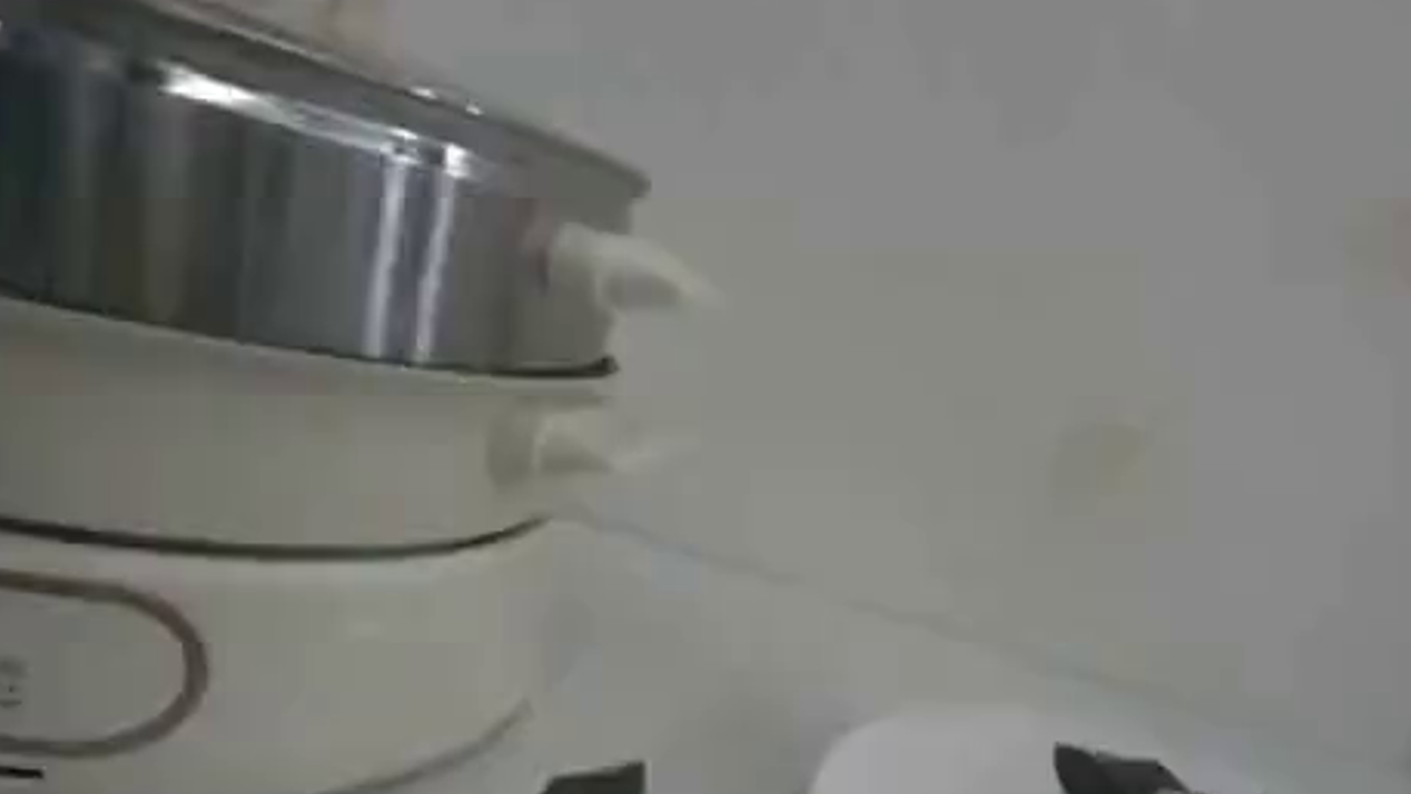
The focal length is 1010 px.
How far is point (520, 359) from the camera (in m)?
0.322
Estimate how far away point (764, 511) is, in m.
0.692
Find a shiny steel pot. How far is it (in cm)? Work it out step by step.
Location: (103, 149)
Endpoints: (198, 331), (260, 22)
Size in pixels = sqrt((260 - 198)^2 + (331 - 22)^2) = 315 px
Real size: about 7.7 cm
Distance from the camera = focal length * real size / size in pixels = 1010 * 7.7 / 315 = 24.7 cm
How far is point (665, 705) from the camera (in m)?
0.471
